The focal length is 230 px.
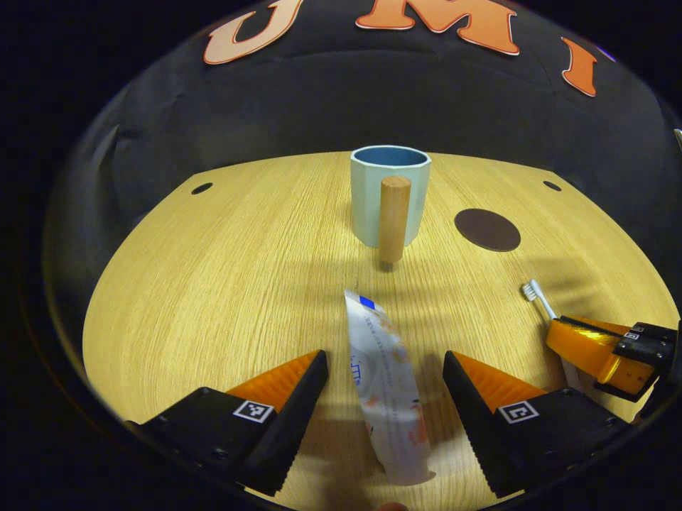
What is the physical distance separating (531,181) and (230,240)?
0.58 metres

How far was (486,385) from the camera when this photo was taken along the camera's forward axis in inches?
3.13

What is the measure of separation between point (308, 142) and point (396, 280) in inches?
15.99

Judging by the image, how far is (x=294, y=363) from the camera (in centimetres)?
12.7

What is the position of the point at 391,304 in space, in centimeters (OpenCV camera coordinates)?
(4.2, 4.8, 18.5)

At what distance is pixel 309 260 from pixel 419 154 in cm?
16.4

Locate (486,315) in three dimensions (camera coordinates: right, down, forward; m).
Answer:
(0.125, 0.060, 0.162)

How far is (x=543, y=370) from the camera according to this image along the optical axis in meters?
0.11

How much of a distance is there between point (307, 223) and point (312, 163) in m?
0.22

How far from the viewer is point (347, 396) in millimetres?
133

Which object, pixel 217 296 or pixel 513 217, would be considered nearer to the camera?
pixel 217 296

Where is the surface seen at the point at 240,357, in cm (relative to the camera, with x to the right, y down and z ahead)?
(-8.9, 9.5, 16.1)

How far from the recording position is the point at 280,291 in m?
0.21

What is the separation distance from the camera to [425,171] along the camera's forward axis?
175 millimetres

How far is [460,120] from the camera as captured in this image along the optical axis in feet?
1.11

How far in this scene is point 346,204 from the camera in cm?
30.4

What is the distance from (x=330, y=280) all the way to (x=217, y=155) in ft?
1.67

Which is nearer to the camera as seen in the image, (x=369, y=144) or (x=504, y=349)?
(x=504, y=349)

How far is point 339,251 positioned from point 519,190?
36.6cm

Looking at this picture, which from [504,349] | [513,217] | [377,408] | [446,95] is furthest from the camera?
[446,95]

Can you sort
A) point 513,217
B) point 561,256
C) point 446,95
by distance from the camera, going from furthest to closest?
point 446,95, point 513,217, point 561,256

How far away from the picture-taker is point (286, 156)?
47.3cm
